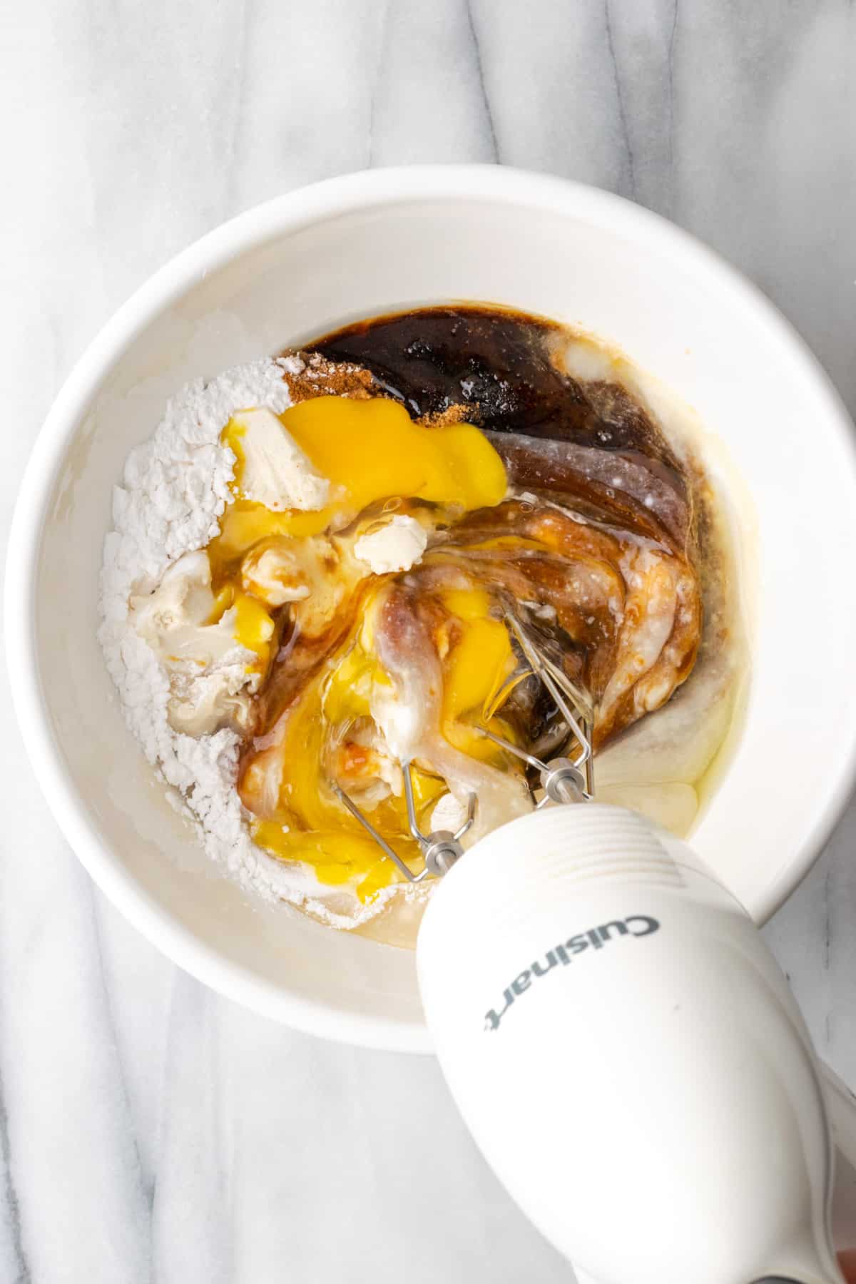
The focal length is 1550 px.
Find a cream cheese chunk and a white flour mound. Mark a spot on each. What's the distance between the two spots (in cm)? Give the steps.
Cream cheese chunk: at (276, 465), depth ≈ 53.6 cm
White flour mound: at (140, 561), depth ≈ 53.2 cm
Difference across the image ≈ 5.7 cm
Depth difference = 53.6 - 53.2 = 0.4 cm
Straight-line distance = √(difference across the image² + depth difference²) = √(5.7² + 0.4²) = 5.7 cm
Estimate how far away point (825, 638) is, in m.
0.523
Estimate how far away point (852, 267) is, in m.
0.587
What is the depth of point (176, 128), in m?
0.592
